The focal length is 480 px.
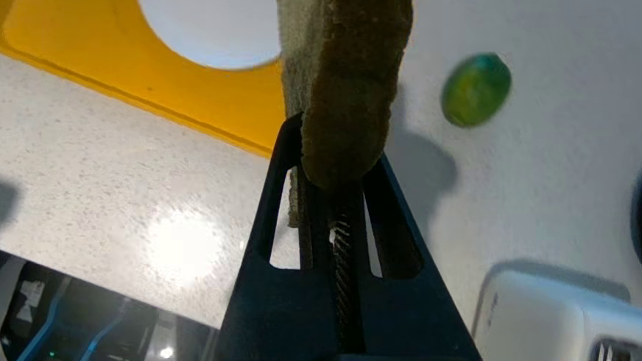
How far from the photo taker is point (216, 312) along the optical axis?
514mm

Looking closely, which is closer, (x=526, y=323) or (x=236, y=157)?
(x=526, y=323)

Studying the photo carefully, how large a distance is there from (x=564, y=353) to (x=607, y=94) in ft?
1.106

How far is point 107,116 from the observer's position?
1.641 feet

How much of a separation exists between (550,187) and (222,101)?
39.3 centimetres

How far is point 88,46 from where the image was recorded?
0.497 metres

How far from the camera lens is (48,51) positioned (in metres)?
0.490

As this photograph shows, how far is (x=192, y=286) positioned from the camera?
0.510 meters

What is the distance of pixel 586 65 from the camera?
0.588 meters

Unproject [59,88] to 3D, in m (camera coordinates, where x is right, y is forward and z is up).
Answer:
(-0.289, 0.493, 0.101)

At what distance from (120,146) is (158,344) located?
888 mm

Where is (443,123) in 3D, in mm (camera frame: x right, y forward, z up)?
(140, 559, 67)

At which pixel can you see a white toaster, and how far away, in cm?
(600, 335), 40.4 cm

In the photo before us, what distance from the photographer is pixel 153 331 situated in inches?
46.42

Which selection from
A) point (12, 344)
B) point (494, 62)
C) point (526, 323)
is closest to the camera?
point (526, 323)

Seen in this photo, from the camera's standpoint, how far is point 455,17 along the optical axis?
1.849 feet

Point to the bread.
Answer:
(350, 34)

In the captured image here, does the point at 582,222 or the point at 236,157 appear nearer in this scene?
the point at 236,157

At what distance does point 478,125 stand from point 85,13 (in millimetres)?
453
